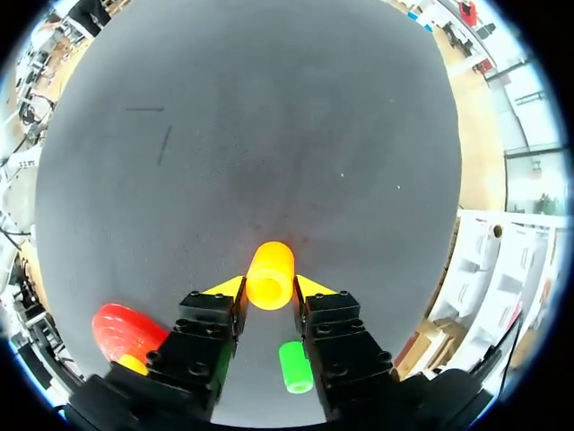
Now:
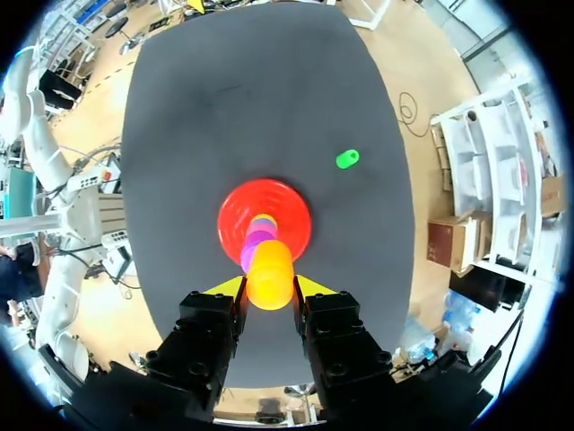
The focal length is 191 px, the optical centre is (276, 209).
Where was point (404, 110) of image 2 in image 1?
hidden
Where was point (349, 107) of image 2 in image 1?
[374, 252]
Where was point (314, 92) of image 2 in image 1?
[313, 184]
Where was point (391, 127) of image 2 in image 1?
[420, 302]
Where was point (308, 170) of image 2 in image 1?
hidden
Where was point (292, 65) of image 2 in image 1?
[298, 85]
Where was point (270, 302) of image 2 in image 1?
moved
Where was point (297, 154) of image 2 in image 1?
hidden
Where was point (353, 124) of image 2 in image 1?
[358, 293]
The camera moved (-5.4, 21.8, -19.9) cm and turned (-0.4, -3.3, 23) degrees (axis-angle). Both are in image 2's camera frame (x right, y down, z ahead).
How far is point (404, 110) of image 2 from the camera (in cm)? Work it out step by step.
Match in image 1: hidden, so can't triangulate
Estimated depth ≈ 106.5 cm
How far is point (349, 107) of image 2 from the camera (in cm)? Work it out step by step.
Match in image 1: (374, 252)
Lens distortion: too large to triangulate
Estimated depth ≈ 34.3 cm
